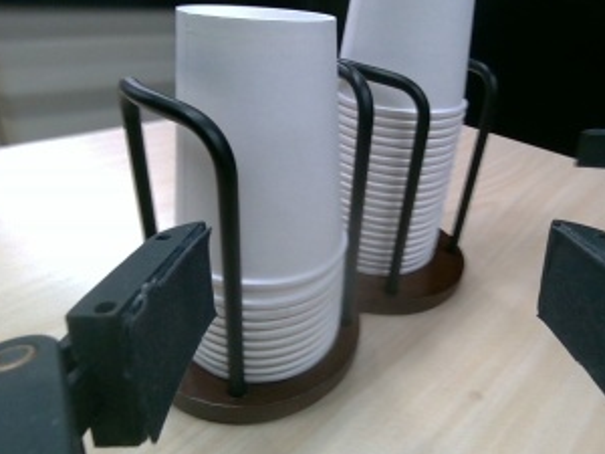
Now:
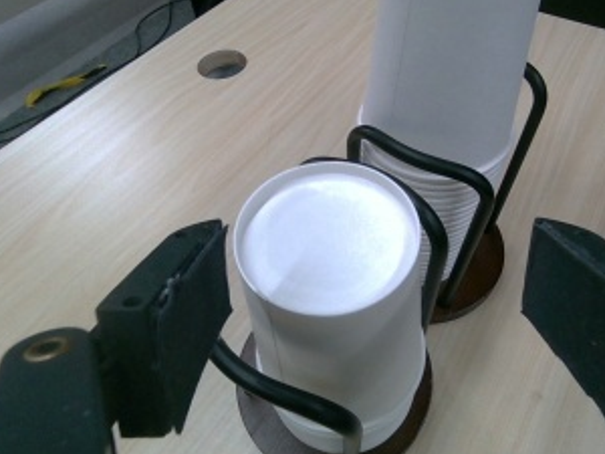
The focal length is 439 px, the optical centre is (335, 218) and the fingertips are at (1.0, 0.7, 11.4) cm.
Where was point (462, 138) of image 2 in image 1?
[413, 69]
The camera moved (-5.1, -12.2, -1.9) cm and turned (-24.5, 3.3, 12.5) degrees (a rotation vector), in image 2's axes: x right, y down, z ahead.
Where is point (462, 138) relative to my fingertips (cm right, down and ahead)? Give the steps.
In image 1: (413, 69)
Lens distortion: small
Corrected for the turn = (413, 69) rotated by (24.5, -3.3, -12.5) degrees = (338, -208)
Shift in y = -208 - 138 = -346 px
Pixels from centre = -208 - 218 = -426 px
Depth = (focal length · move down - pixels from centre · move ahead) / shift = (439 · (-12.2) - (-426) · (-1.9)) / (-346) = (-5355.8 - 809.4) / (-346) = -6165.2 / (-346) = 17.8 cm
Right of the camera = (x - centre x) · depth / focal length = (462 - 335) · 17.8 / 439 = 5.1 cm
Down from the camera = (y - centre y) · depth / focal length = (138 - 218) · 17.8 / 439 = -3.2 cm
From the fingertips = (right, down, depth) - fingertips = (5.1, -3.2, 17.8) - (1.0, 0.7, 11.4) = (4.1, -3.9, 6.4) cm
Is that point where the fingertips would close? no
